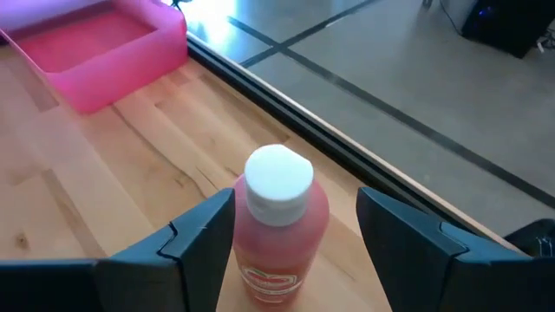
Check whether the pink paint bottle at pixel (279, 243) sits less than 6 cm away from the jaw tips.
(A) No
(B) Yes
(B)
